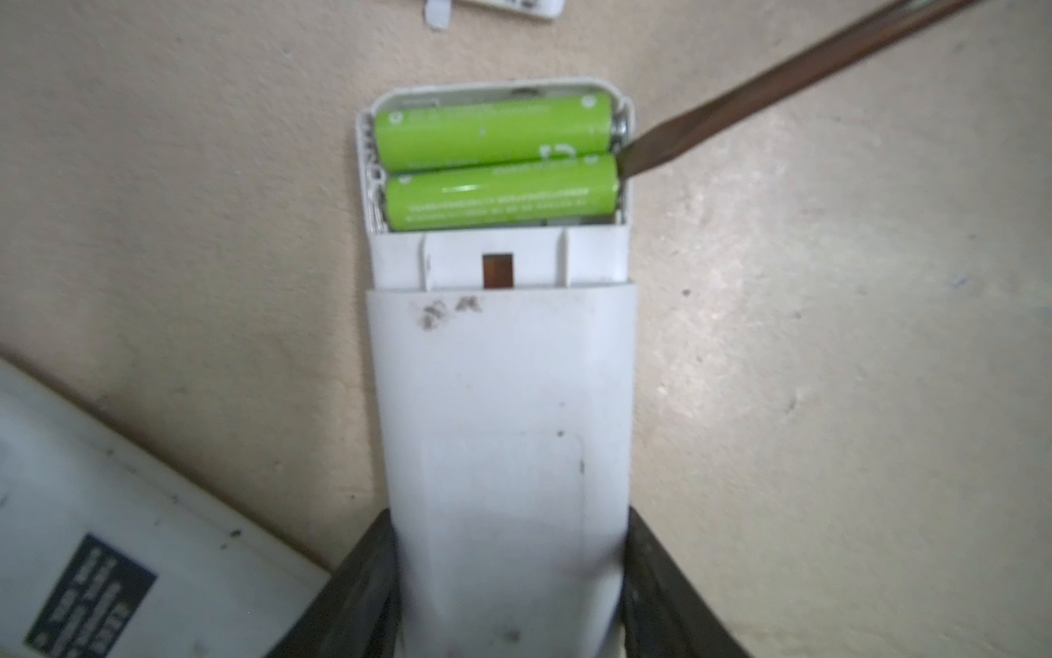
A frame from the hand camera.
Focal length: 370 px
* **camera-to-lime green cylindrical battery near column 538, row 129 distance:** 6.5 cm
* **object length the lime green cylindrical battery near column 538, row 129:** 4.2 cm
